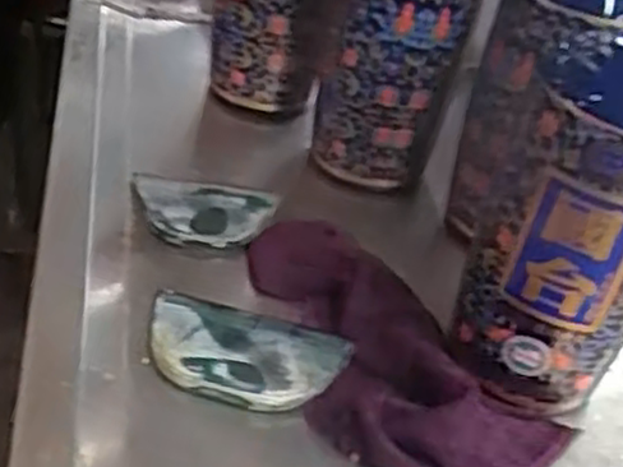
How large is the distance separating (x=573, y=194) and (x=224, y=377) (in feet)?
0.550

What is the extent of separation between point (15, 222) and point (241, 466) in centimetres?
129.2

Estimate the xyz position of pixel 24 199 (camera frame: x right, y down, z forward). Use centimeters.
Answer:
(-48.2, -5.7, 156.3)

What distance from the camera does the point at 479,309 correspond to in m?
0.427

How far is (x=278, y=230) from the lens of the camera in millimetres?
508

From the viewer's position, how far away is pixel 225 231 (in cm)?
49.9

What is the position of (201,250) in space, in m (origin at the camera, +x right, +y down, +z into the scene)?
(-0.058, 0.009, 0.494)

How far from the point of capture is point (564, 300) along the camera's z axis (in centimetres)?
39.5

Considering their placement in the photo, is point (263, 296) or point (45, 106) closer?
point (263, 296)

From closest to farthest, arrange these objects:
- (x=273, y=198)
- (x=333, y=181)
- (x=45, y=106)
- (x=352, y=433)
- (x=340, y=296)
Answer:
(x=352, y=433), (x=340, y=296), (x=273, y=198), (x=333, y=181), (x=45, y=106)

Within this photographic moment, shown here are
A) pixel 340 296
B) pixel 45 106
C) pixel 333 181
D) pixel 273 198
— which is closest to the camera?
pixel 340 296

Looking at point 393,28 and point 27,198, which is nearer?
point 393,28

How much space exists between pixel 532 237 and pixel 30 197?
129.5 cm

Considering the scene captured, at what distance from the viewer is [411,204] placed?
581mm

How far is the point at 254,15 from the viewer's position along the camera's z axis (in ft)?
1.899

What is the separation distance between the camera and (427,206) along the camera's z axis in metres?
0.580

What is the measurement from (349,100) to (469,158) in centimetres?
7.6

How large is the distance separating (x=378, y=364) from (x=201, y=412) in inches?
3.42

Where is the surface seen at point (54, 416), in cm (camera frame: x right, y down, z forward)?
(-10.6, 7.6, 38.7)

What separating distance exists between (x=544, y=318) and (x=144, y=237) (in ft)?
0.704

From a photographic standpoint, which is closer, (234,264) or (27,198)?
(234,264)

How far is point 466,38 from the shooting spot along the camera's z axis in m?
0.519

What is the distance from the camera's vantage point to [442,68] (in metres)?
0.524
